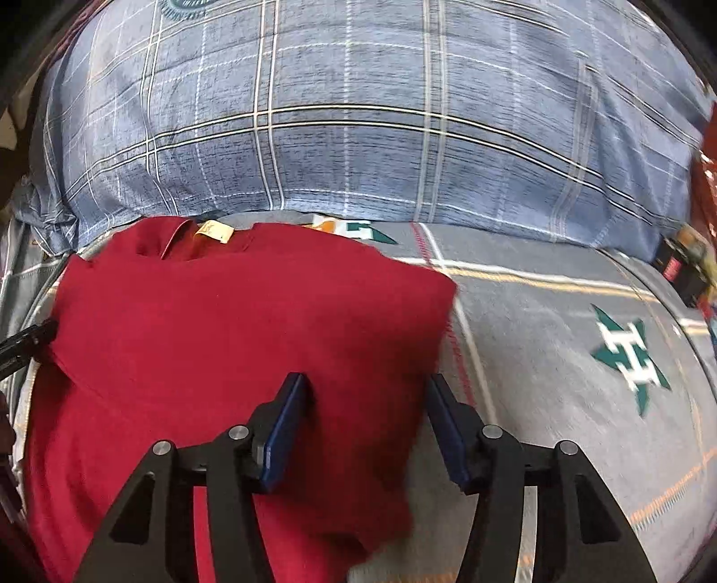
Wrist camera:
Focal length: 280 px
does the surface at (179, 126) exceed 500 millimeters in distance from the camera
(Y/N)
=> N
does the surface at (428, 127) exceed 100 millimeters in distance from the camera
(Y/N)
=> Y
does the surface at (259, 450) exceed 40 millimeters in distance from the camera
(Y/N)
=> Y
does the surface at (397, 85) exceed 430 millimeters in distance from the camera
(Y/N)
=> N
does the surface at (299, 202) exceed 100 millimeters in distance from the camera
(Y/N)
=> Y
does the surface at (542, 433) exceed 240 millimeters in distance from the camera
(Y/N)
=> N
